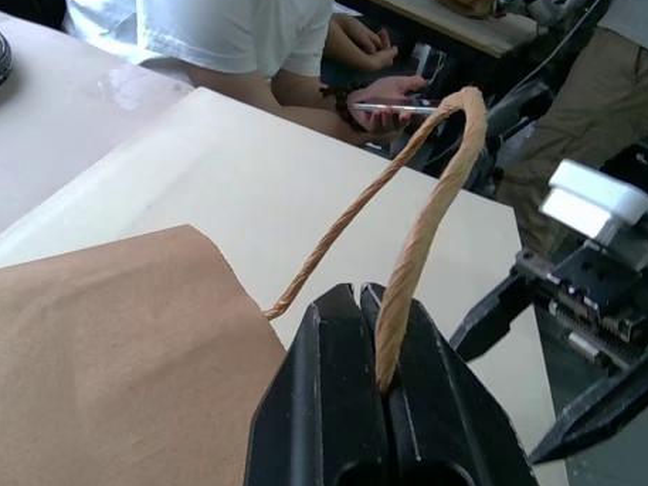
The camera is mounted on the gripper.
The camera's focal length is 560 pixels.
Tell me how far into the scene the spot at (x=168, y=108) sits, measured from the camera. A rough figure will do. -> That's 56 cm.
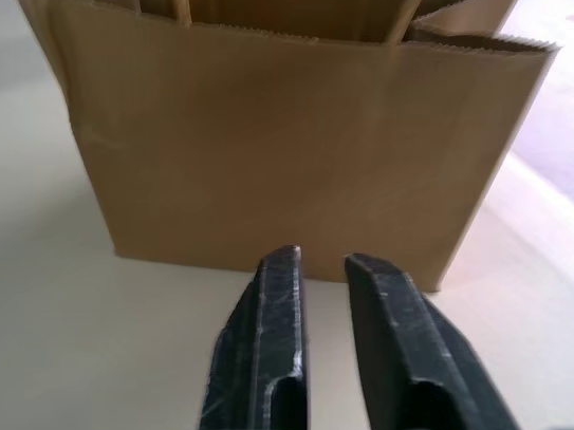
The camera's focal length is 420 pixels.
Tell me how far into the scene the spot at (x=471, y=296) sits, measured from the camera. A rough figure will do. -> That's 24 cm.
